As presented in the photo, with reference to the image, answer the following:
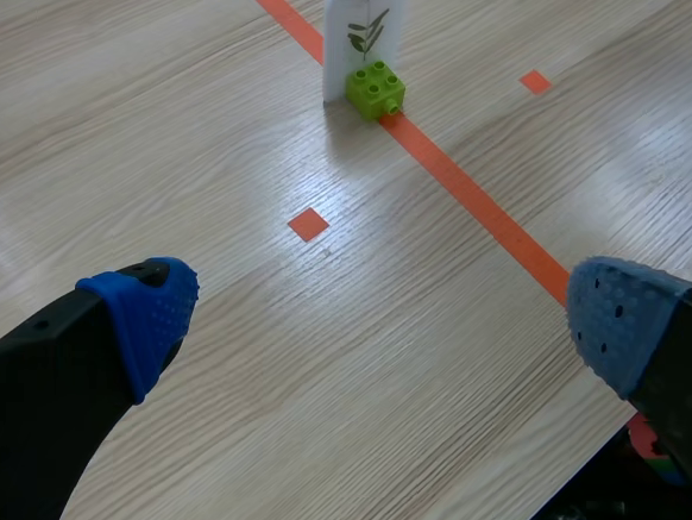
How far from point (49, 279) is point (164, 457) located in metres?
0.13

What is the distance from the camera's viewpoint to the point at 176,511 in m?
0.24

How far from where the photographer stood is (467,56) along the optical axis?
35.7 cm

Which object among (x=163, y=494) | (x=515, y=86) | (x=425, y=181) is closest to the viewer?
(x=163, y=494)

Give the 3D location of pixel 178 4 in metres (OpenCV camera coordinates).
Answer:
(-0.138, -0.211, 0.381)

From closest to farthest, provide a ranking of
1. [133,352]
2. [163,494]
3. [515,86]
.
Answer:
[133,352] < [163,494] < [515,86]

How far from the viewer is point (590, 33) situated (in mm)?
365

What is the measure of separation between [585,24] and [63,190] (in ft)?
1.35

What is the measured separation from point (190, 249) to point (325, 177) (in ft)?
0.33

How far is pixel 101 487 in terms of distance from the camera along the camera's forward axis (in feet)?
0.80

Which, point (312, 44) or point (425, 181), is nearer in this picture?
point (425, 181)

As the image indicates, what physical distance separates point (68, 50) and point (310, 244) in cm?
25.7

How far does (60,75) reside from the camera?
352 mm

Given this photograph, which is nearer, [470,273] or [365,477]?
[365,477]

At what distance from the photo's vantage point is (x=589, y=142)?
326 millimetres

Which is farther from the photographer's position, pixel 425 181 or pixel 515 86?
pixel 515 86

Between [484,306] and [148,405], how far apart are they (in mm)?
202

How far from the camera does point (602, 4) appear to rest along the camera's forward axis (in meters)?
0.38

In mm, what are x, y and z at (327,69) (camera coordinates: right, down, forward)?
(-12, -129, 315)

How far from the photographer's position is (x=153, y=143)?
1.075 ft

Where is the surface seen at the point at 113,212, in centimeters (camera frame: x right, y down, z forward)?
(-15.3, -3.1, 30.6)

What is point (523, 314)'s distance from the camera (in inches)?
10.99

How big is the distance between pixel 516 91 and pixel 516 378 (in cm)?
21.1
